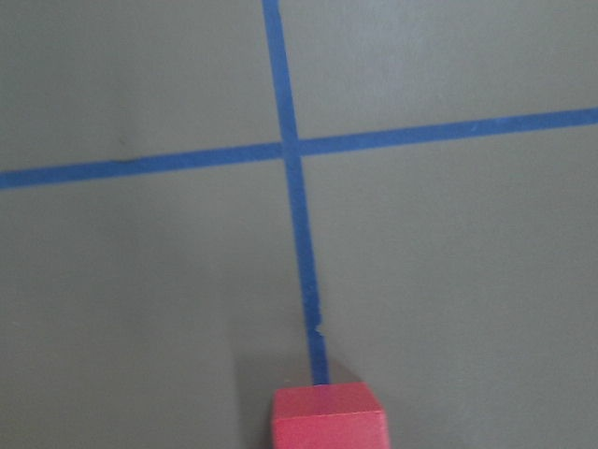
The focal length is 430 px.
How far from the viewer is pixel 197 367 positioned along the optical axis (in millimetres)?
269

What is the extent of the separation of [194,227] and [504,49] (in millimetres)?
237

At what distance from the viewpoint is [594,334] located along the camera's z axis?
269mm

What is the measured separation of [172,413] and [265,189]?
15.0 centimetres

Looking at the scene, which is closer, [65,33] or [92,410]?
[92,410]

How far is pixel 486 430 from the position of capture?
263mm

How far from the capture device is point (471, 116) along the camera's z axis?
0.28 m

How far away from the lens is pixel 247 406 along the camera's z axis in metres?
0.27

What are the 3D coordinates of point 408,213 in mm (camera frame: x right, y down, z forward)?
(70, -8, 278)

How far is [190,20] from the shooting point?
11.48 inches

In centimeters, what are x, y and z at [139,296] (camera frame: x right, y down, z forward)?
(-10.0, 4.4, 27.3)

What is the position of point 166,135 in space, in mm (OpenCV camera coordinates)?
(-86, -60, 284)

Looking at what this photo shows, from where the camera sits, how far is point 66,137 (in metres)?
0.28

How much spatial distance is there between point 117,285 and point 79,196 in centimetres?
6.3

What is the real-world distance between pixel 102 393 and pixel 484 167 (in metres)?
0.28

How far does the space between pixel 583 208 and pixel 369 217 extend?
13.8 centimetres

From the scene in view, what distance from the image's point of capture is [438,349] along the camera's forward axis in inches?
10.58

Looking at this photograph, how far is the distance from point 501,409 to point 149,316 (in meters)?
0.22

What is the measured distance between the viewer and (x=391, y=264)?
0.28 metres
